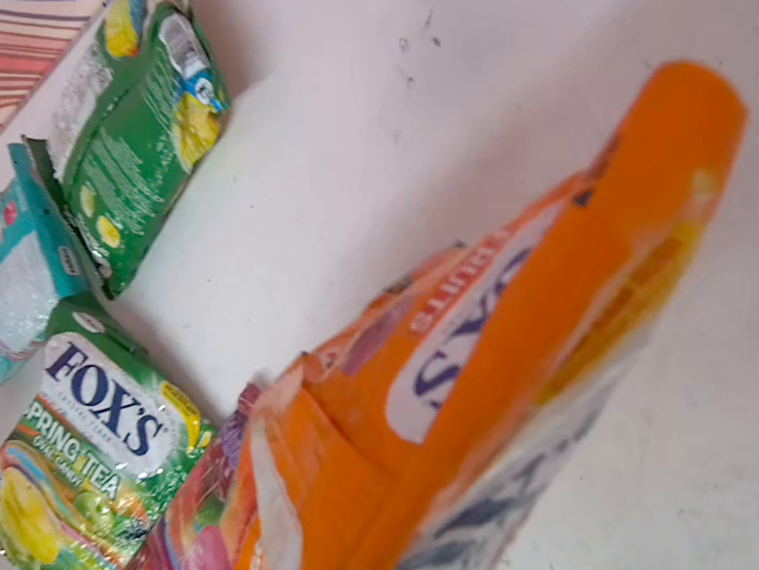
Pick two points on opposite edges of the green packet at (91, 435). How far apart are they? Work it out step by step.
Actual size ≈ 13.1 cm
Edges: (8, 558), (146, 355)
Size in the image = √((146 − 8)² + (558 − 355)²) = 245 px
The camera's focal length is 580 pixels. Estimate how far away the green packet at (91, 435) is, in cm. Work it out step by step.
Depth = focal length × actual size / size in the image = 580 × 13.1 / 245 = 31.0 cm
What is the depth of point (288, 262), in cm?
27.1
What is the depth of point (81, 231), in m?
0.342
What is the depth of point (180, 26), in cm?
28.0
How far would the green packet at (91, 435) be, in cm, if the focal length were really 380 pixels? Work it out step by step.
Depth = focal length × actual size / size in the image = 380 × 13.1 / 245 = 20.3 cm
